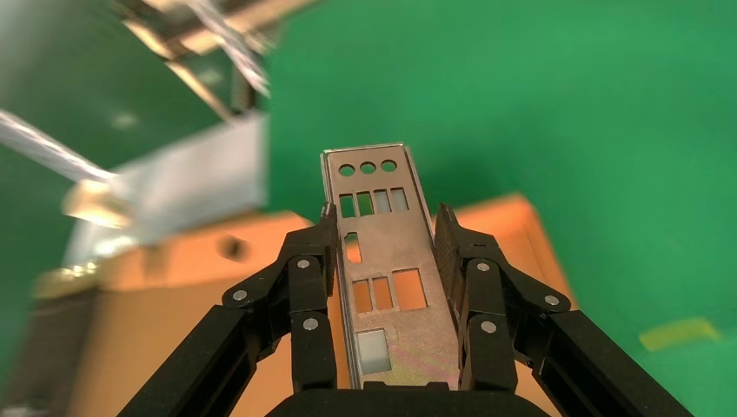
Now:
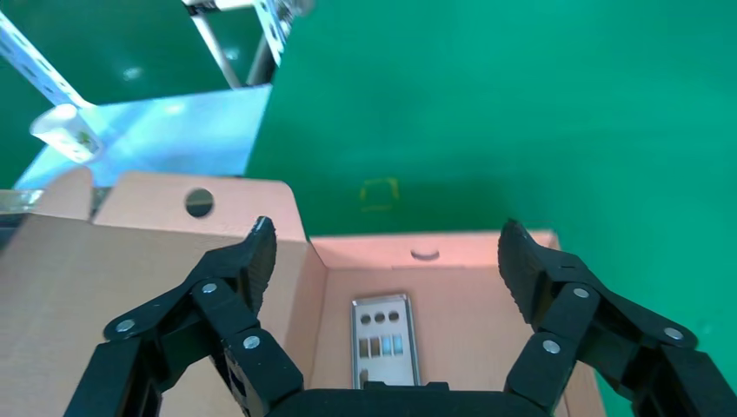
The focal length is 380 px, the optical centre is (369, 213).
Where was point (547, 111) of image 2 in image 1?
[515, 79]
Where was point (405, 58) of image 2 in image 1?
[375, 59]
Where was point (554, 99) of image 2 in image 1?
[519, 65]
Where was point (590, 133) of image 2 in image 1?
[558, 90]
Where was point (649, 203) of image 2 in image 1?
[622, 144]
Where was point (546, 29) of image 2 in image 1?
out of view
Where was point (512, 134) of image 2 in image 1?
[487, 109]
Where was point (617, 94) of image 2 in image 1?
[576, 45]
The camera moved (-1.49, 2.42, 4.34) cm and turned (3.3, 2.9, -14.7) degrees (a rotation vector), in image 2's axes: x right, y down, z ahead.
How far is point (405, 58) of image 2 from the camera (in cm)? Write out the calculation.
Same point in image 1: (375, 59)
Lens distortion: small
With the camera's turn undone = (375, 59) rotated by (-3.3, -2.9, 14.7) degrees = (391, 88)
Disparity in y = 88 - 58 = 30 px
Pixels from centre = 88 - 213 = -125 px
Depth = (focal length · move down - pixels from centre · move ahead) / disparity = (380 · 2.42 - (-125) · 4.34) / 30 = (919.6 - (-542.5)) / 30 = 1462.1 / 30 = 48.7 cm
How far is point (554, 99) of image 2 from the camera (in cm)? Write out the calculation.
Same point in image 1: (519, 65)
Lens distortion: small
With the camera's turn undone = (519, 65) rotated by (-3.3, -2.9, 14.7) degrees = (523, 131)
Disparity in y = 131 - 99 = 32 px
Pixels from centre = 131 - 213 = -82 px
Depth = (focal length · move down - pixels from centre · move ahead) / disparity = (380 · 2.42 - (-82) · 4.34) / 32 = (919.6 - (-355.88)) / 32 = 1275.48 / 32 = 39.9 cm
